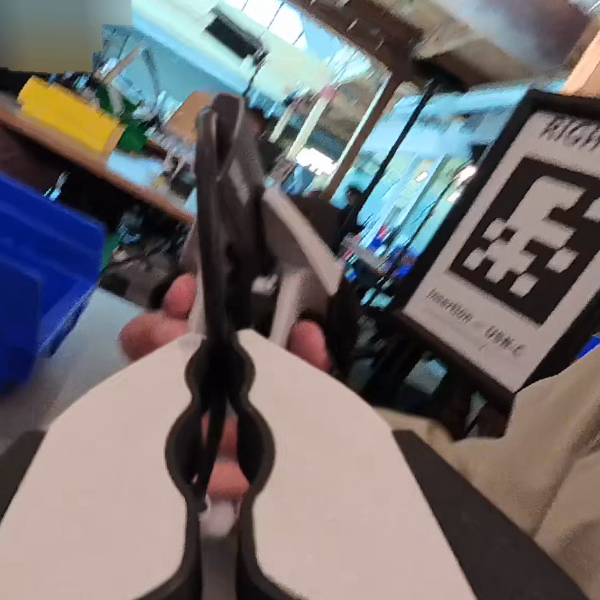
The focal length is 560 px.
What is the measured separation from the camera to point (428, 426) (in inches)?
16.60

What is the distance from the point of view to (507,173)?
2.315ft

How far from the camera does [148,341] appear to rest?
0.751ft

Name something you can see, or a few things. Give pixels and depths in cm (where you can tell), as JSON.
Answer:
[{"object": "thin black cord", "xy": [213, 291]}, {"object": "black-and-white marker board", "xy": [538, 240], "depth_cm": 64.6}]

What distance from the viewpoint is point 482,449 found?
1.320 ft

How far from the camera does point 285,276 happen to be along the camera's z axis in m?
0.210
